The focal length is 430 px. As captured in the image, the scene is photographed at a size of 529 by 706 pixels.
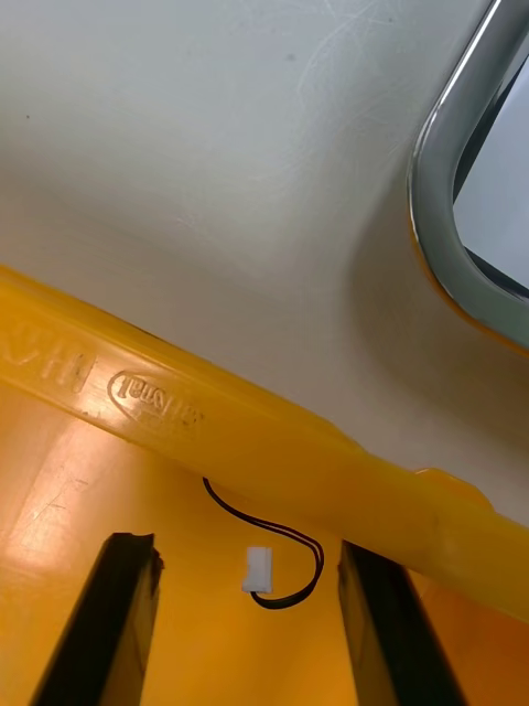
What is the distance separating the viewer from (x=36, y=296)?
73 millimetres

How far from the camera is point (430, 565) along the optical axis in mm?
80

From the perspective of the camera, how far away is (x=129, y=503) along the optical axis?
5.56 inches

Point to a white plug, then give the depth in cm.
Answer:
(266,566), 14.6 cm

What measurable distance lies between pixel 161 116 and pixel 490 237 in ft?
0.365

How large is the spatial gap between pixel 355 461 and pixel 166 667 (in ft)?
0.407

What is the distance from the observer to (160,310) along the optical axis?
5.46 inches

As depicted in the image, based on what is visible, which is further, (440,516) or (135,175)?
(135,175)

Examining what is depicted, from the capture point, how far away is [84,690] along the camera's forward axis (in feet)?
0.208

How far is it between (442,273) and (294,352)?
2.04 inches

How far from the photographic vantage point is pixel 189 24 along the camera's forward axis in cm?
13.1

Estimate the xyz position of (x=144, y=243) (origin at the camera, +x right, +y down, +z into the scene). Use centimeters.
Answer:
(-3.4, -3.1, 13.7)

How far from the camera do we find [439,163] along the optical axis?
110 millimetres

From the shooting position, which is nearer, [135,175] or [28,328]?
[28,328]

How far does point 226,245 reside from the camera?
0.138 metres

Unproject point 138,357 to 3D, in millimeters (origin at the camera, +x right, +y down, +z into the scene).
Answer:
(-19, 3, 73)

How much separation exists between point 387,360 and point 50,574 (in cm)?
13.2
